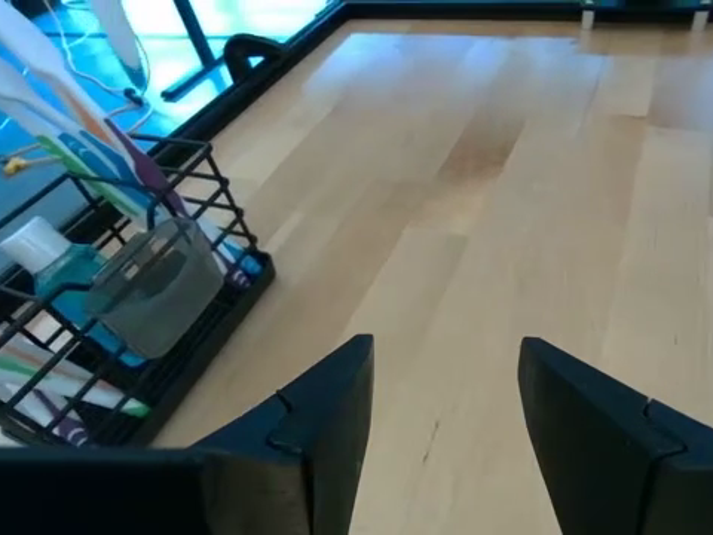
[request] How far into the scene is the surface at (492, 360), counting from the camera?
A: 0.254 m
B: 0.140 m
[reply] A: 0.254 m
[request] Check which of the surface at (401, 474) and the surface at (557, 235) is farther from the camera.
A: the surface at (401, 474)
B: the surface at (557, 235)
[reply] B: the surface at (557, 235)
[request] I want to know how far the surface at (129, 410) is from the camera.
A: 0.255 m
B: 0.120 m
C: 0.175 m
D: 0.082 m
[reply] A: 0.255 m
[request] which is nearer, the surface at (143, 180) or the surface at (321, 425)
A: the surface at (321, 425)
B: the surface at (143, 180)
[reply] A: the surface at (321, 425)
